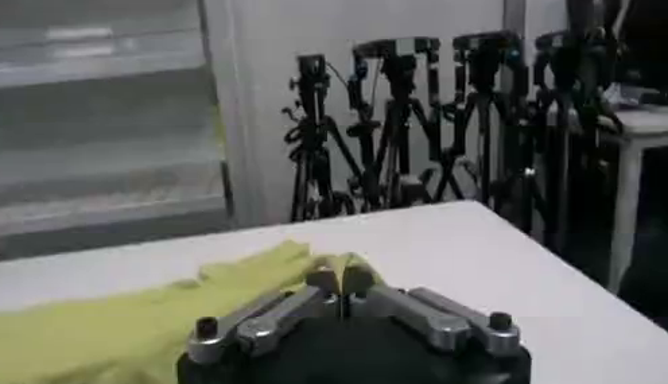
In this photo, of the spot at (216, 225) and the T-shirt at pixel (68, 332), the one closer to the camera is the T-shirt at pixel (68, 332).
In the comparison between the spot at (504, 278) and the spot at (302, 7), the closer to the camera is the spot at (504, 278).
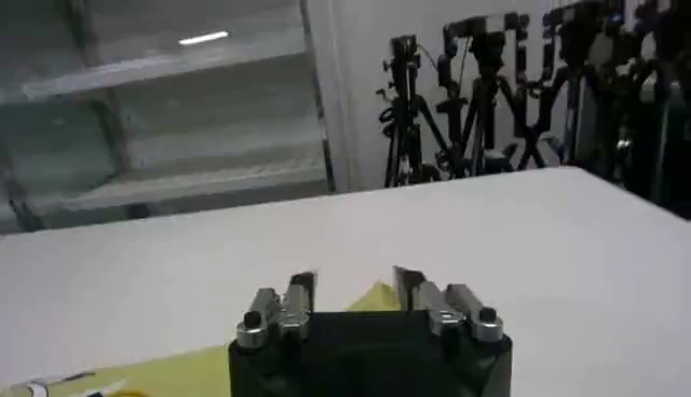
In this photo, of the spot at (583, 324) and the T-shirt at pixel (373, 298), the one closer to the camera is the spot at (583, 324).
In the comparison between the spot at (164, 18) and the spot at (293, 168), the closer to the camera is the spot at (293, 168).
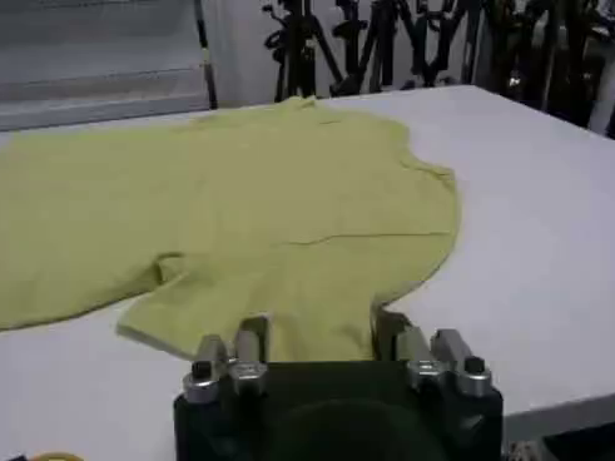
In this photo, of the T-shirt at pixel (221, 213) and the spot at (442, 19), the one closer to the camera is the T-shirt at pixel (221, 213).
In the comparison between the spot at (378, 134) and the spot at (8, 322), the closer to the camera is the spot at (8, 322).
